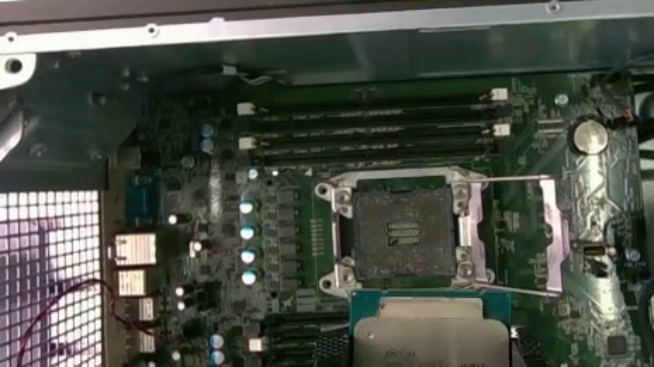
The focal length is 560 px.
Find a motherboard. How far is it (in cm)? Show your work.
Pixel: (279, 200)
Edges: (116, 240), (644, 240)
Apparent span = 644 - 116 = 528 px
Physical span ≈ 30.1 cm
Distance from the camera = focal length * physical span / apparent span = 560 * 30.1 / 528 = 31.9 cm
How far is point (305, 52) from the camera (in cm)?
27.4
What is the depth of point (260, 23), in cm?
19.0
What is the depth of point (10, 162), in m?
0.217
